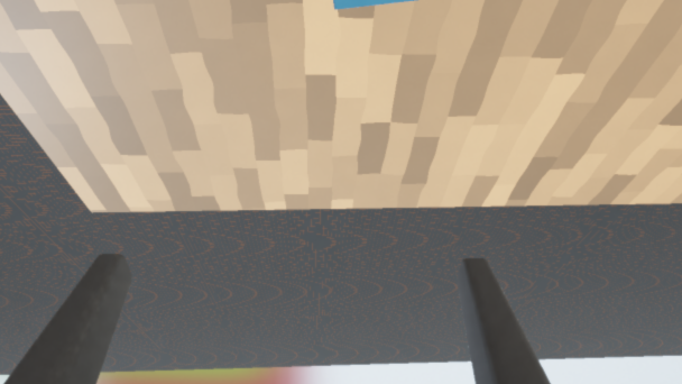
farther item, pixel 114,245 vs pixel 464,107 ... Pixel 114,245.
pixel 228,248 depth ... 242.9cm.
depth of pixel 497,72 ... 35.1cm.
